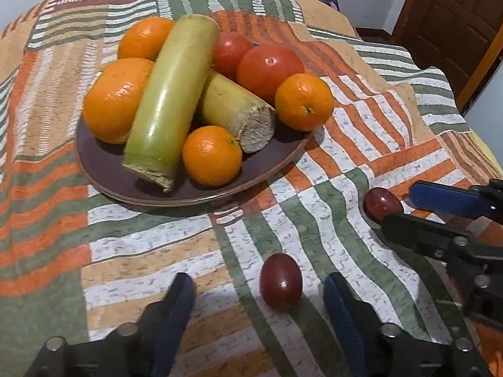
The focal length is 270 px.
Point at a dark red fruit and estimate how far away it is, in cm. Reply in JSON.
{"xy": [279, 277], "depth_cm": 12.1}
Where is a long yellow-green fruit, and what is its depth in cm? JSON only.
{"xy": [178, 76], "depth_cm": 13.1}
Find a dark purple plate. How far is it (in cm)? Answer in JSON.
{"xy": [99, 160], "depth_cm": 16.0}
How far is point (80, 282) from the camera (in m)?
0.122
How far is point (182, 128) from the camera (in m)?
0.136
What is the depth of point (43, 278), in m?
0.124
